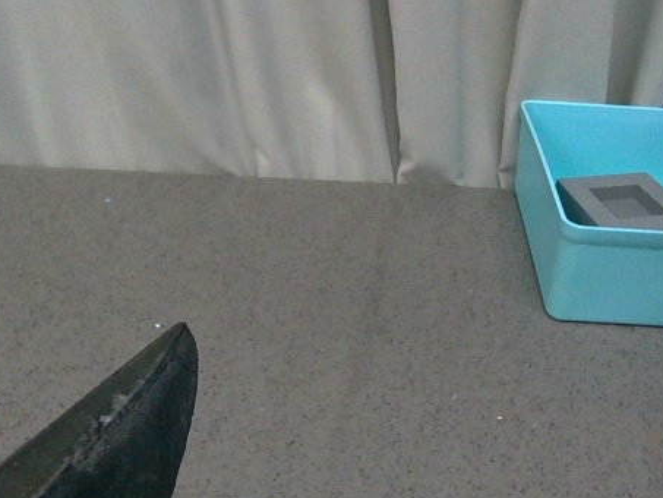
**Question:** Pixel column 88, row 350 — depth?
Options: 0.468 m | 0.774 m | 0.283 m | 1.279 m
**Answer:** 0.468 m

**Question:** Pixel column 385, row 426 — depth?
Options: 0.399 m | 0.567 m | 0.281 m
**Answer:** 0.399 m

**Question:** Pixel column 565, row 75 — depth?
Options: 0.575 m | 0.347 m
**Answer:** 0.575 m

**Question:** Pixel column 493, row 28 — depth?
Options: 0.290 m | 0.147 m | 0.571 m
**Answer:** 0.571 m

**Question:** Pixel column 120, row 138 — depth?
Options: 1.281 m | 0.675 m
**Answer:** 0.675 m

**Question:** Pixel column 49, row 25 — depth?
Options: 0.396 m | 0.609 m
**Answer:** 0.609 m

